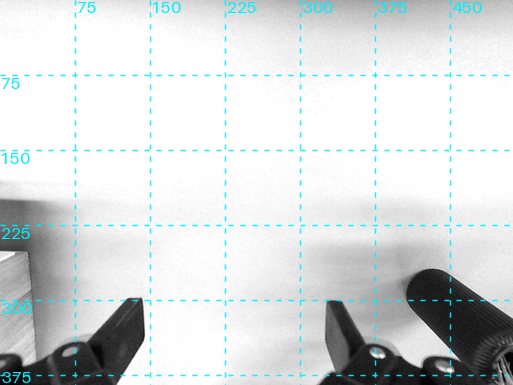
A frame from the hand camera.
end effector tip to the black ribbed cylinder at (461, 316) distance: 45 centimeters.
